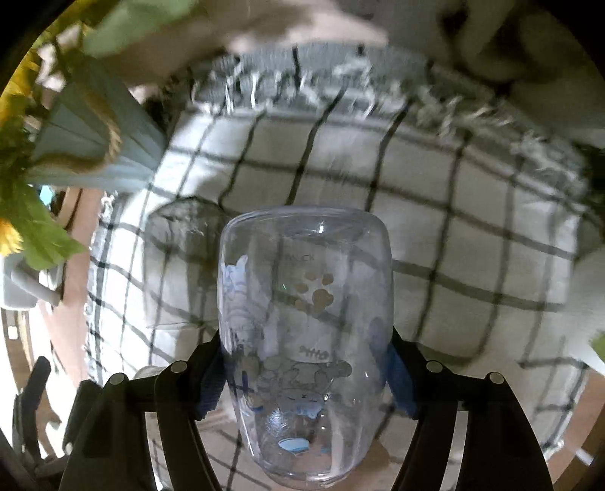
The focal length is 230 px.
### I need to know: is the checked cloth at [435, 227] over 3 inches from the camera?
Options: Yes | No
Yes

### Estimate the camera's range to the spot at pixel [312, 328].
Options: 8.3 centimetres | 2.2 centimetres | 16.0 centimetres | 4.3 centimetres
8.3 centimetres

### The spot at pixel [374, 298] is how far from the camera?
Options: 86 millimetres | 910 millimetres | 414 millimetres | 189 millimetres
86 millimetres

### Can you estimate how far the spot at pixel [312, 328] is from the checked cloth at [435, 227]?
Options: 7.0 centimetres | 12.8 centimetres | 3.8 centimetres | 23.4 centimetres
12.8 centimetres

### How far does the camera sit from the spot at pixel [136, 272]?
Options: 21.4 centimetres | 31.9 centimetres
21.4 centimetres

